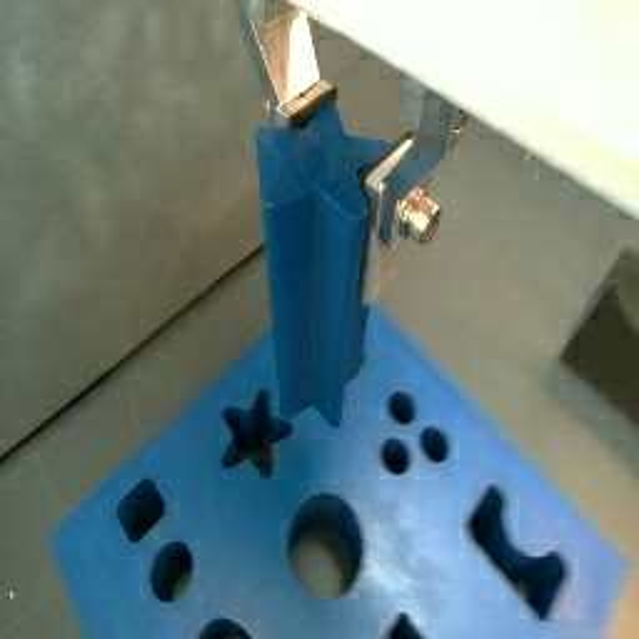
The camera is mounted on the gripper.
**Depth of the point at [423, 463] from the viewer?
A. 52.6 cm
B. 10.9 cm
C. 24.0 cm**
C

**Work out how far the point at [455, 413] is from the point at [520, 63].
A. 21.3 cm
B. 32.7 cm**
A

**How much distance separates the camera from the point at [520, 63]?
A. 14.7 cm
B. 6.7 cm
C. 32.1 cm**
B

**How much distance separates the camera from the point at [348, 333]?
A. 14.4 cm
B. 20.7 cm**
A

**Find the distance between the point at [348, 333] and the point at [290, 355].
A. 1.6 cm
B. 2.7 cm
C. 4.5 cm**
B

**Let me know the depth of the point at [455, 413].
A. 25.7 cm
B. 45.3 cm**
A

**Quick check: how far is the point at [423, 463] from the point at [405, 520]?
A. 3.0 cm
B. 5.7 cm
C. 0.8 cm
D. 1.6 cm**
A

